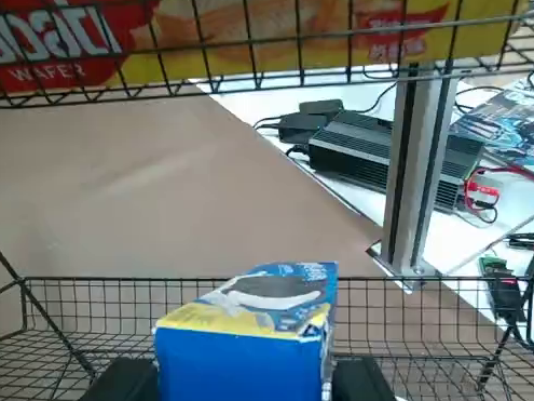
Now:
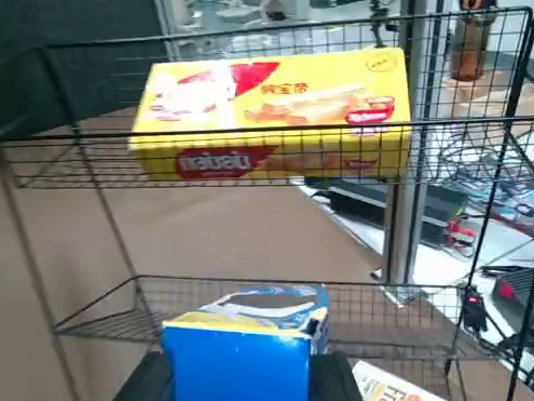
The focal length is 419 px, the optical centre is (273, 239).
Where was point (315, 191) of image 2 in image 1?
[291, 147]
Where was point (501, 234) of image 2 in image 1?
[524, 192]
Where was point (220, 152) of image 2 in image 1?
[24, 3]
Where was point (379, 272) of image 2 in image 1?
[378, 247]
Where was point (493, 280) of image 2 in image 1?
[528, 252]
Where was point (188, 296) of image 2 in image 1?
[128, 290]
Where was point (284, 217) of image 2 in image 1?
[253, 180]
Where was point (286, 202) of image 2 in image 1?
[255, 161]
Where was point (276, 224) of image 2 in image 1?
[244, 189]
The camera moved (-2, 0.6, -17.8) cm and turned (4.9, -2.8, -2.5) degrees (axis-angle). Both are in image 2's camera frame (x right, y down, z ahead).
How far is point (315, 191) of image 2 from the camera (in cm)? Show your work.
Same point in image 1: (291, 147)
Lens distortion: small
With the camera's turn undone = (291, 147) rotated by (-4.9, 2.8, 2.5) degrees = (314, 185)
Disparity in y = 185 - 191 = -6 px, too small to triangulate
Depth ≈ 95.8 cm
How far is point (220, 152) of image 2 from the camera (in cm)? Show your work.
Same point in image 1: (24, 3)
Lens distortion: small
With the camera's turn undone = (24, 3) rotated by (-4.9, 2.8, 2.5) degrees = (70, 44)
Disparity in x = 70 - 220 = -150 px
Pixels from centre = 70 - 273 = -203 px
Depth = (focal length * move right - pixels from centre * move ahead) / disparity = (419 * (-2) - (-203) * (-17.8)) / (-150) = (-838 - 3613.4) / (-150) = -4451.4 / (-150) = 29.7 cm
